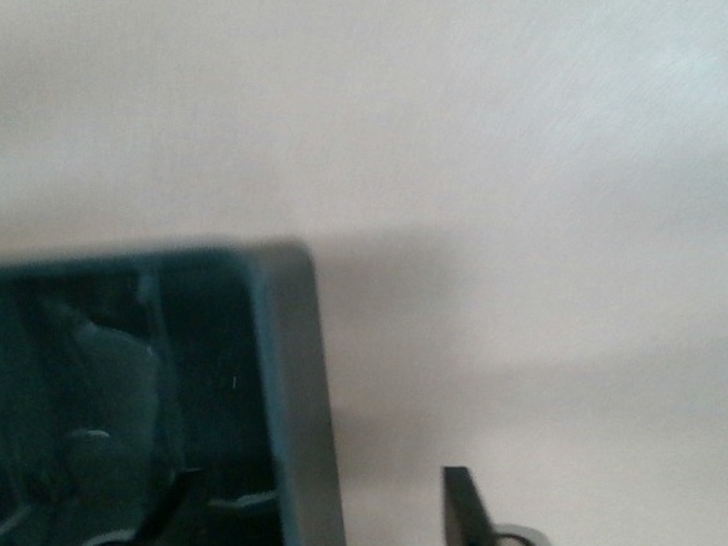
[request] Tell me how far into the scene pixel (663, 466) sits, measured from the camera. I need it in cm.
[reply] Pixel (663, 466) sits about 23.0cm away.
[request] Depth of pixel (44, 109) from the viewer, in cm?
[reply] I'd say 24.0cm.
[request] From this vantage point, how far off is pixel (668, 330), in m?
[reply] The depth is 0.222m.
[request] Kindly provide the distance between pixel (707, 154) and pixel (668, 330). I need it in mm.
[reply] Looks like 70mm.
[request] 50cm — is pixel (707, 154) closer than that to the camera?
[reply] Yes
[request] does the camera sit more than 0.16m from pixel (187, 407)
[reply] Yes
